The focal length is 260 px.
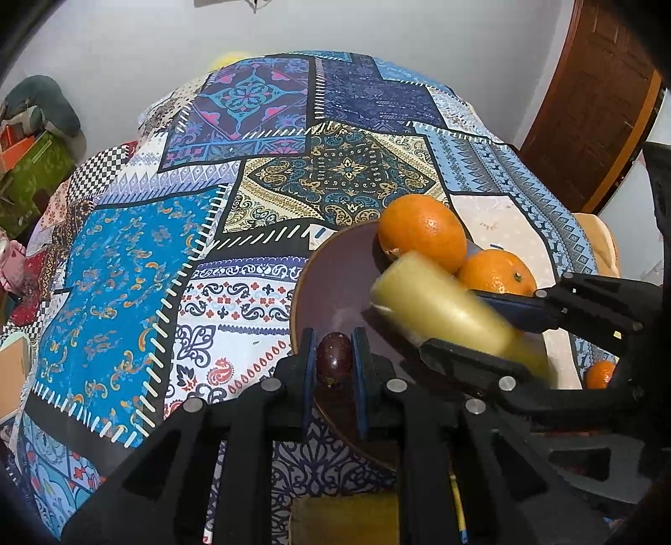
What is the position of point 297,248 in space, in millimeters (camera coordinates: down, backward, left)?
(-15, -180, 28)

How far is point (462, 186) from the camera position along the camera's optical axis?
277 millimetres

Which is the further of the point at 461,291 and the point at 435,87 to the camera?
the point at 435,87

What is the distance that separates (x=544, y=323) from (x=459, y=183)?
9.06 inches

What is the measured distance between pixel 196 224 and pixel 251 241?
0.243ft

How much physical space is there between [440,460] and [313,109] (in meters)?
0.372

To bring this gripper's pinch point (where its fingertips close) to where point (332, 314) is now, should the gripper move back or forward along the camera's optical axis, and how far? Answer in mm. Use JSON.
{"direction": "forward", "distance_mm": 20}

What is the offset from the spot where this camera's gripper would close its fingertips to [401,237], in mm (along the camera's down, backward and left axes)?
(-55, -23, -40)

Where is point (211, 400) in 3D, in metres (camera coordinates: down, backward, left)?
(0.074, -0.121, 0.071)

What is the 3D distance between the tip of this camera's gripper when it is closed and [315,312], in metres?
0.021

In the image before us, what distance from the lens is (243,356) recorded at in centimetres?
13.8

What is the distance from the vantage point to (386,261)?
0.608 feet

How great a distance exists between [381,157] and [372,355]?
0.740 feet

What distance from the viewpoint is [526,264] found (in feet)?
0.674

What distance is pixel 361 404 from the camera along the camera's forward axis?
75mm

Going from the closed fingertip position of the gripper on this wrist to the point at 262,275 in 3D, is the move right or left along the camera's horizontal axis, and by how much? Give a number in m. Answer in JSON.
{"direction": "left", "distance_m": 0.048}

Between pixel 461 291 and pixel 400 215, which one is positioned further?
pixel 400 215

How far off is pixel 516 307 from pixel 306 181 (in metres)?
0.204

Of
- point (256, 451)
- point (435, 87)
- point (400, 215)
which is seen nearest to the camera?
point (256, 451)

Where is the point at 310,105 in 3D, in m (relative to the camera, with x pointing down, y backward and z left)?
(-0.229, -0.305, 0.036)

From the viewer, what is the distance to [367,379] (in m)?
0.084

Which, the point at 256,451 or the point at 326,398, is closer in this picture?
the point at 256,451

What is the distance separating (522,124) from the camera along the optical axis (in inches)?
57.43

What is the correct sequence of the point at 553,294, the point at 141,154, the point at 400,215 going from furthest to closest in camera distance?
the point at 141,154 → the point at 400,215 → the point at 553,294

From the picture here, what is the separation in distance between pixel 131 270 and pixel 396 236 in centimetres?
21.8

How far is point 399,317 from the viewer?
130 millimetres

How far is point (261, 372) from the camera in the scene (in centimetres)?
13.6
